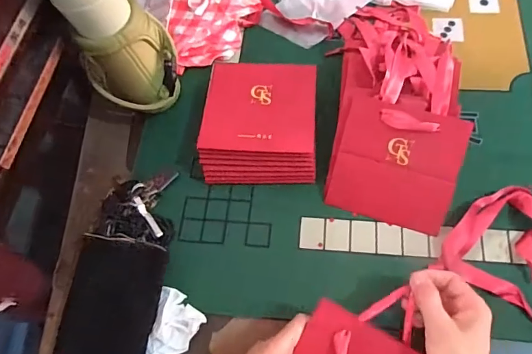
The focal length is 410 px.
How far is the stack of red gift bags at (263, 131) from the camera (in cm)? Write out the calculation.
Edge pixels: (256, 63), (256, 184)
Real size: about 15.9 cm
Apparent size = 184 - 63 = 121 px
Depth = focal length * real size / apparent size = 410 * 15.9 / 121 = 53.9 cm
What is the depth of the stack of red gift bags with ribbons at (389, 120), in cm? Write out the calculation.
Edge pixels: (413, 7), (392, 225)
Real size: about 28.0 cm
Apparent size = sqrt((413 - 392)^2 + (225 - 7)^2) = 219 px
Depth = focal length * real size / apparent size = 410 * 28.0 / 219 = 52.4 cm
